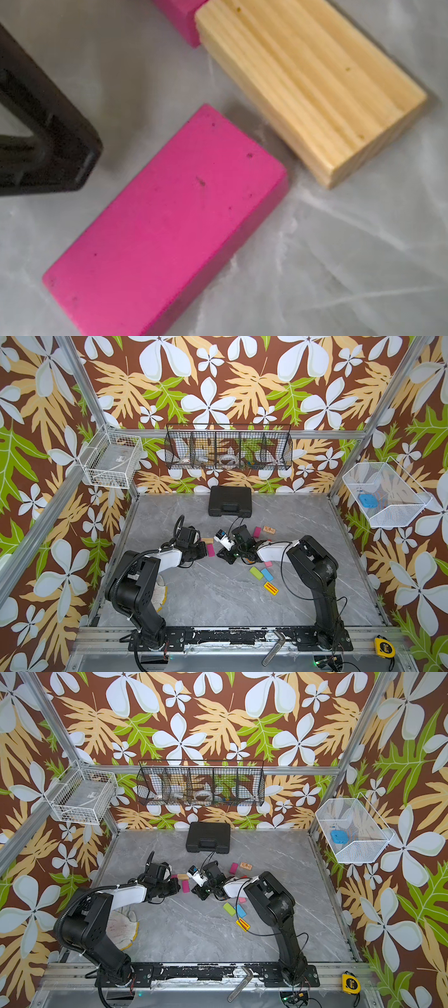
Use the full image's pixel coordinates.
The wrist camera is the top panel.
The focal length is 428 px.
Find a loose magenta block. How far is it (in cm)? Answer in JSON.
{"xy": [165, 234], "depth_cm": 10.2}
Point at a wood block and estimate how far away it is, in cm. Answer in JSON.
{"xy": [311, 72], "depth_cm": 10.9}
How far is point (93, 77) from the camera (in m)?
0.14
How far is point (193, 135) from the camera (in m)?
0.11
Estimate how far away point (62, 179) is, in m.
0.11
